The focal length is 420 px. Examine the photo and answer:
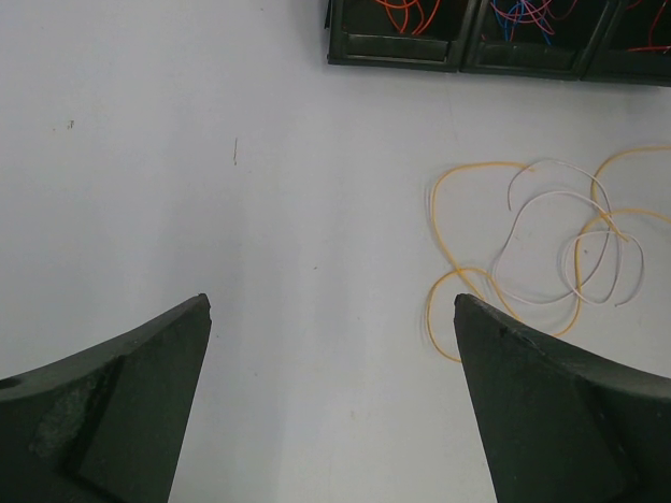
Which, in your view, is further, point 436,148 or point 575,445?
point 436,148

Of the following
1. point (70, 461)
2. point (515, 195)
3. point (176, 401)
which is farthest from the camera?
point (515, 195)

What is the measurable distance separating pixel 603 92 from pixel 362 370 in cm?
37.3

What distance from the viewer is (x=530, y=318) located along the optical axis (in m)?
0.376

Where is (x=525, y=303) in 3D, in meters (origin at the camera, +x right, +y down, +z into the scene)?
(0.172, 0.047, 0.378)

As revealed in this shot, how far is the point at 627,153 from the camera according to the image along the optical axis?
0.419 metres

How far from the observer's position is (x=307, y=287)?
0.356 metres

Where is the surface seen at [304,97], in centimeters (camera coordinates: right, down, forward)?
(-2.8, -14.1, 38.6)

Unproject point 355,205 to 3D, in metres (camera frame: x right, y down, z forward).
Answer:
(0.018, -0.040, 0.374)

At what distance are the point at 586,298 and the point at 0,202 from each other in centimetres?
51.3

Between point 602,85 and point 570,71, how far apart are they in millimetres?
64

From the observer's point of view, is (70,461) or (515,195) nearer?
(70,461)

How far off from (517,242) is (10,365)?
1.422ft

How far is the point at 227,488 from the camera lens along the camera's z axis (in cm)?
32.1

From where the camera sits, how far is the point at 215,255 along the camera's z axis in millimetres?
350

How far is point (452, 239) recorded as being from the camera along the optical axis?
0.380 m

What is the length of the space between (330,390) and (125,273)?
192mm

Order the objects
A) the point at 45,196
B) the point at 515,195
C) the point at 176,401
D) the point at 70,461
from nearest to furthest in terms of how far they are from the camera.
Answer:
the point at 70,461 < the point at 176,401 < the point at 45,196 < the point at 515,195

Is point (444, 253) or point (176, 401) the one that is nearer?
point (176, 401)

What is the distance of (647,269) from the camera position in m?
0.400

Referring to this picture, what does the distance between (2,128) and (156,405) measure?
1.191 feet

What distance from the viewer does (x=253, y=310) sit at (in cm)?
34.7

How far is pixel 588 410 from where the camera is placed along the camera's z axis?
2.80 inches
